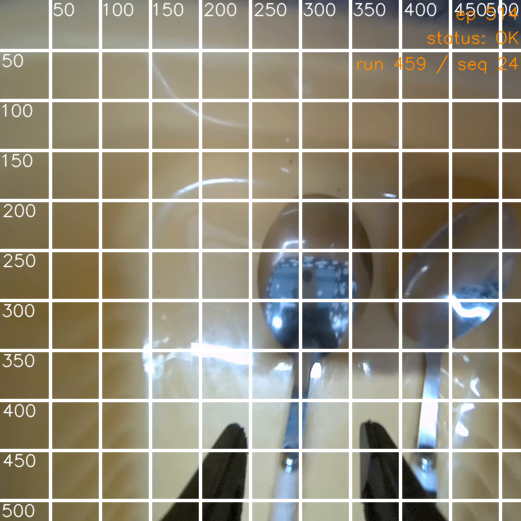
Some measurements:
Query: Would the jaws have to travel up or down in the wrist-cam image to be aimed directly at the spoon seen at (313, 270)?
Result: up
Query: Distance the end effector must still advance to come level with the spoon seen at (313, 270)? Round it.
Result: 2 cm
